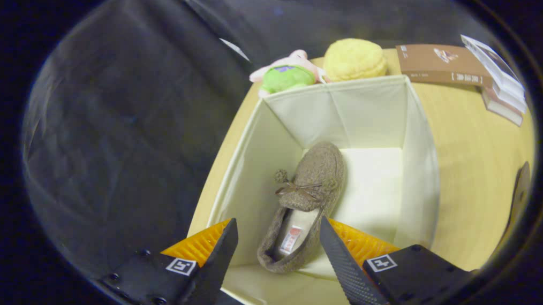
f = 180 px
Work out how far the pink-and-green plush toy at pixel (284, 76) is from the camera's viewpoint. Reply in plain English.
Roughly 39.5 centimetres.
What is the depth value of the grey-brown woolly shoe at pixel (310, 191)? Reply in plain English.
Somewhere near 21.0 centimetres.
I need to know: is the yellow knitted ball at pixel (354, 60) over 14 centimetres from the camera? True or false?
True.
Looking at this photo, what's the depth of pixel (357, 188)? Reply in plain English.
It's about 24.4 centimetres away.
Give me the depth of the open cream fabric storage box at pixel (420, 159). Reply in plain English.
11.5 centimetres or so.
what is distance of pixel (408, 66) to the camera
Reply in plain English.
Close to 26.6 centimetres.
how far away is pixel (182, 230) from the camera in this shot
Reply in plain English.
48.9 centimetres or so.
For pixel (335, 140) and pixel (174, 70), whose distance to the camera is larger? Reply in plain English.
My answer is pixel (174, 70).
